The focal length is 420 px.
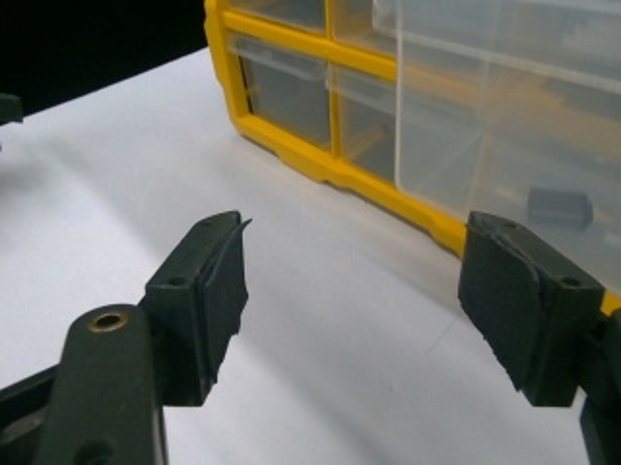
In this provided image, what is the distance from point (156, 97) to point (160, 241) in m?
0.26

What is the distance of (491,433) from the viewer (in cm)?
21.1

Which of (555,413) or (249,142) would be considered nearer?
(555,413)

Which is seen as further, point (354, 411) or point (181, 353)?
point (354, 411)

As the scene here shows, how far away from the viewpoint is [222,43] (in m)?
0.36

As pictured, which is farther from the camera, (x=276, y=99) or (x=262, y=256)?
(x=276, y=99)

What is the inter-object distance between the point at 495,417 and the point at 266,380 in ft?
0.41

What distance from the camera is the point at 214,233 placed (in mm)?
94

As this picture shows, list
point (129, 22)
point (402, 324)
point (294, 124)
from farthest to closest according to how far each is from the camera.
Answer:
point (129, 22)
point (294, 124)
point (402, 324)

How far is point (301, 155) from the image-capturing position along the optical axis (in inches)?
14.24

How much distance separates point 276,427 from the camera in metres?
0.22

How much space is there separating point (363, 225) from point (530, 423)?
16.9cm

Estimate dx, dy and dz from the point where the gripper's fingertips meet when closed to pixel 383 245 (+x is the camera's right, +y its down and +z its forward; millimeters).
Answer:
(42, 3, 198)

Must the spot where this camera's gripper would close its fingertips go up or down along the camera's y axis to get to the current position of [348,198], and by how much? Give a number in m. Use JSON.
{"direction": "up", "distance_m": 0.035}

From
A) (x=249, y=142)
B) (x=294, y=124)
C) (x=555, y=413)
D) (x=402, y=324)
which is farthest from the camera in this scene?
(x=249, y=142)

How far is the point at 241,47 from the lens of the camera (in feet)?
1.15

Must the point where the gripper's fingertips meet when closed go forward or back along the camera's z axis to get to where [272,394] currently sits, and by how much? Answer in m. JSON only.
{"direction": "forward", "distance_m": 0.123}

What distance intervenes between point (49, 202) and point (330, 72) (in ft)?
0.90

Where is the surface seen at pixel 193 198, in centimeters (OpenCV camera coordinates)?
(-10.1, -2.9, 36.6)

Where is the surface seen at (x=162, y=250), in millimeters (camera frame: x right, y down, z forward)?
(-113, 14, 323)

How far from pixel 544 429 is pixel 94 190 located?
0.39m

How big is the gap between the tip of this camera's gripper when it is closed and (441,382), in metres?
0.15

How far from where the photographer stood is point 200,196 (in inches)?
14.48

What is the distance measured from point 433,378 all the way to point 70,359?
0.21 m

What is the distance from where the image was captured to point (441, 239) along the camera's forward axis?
29.2cm

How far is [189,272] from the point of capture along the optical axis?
7.7cm

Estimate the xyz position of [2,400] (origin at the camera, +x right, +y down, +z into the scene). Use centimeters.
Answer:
(-4.7, 2.6, 6.5)
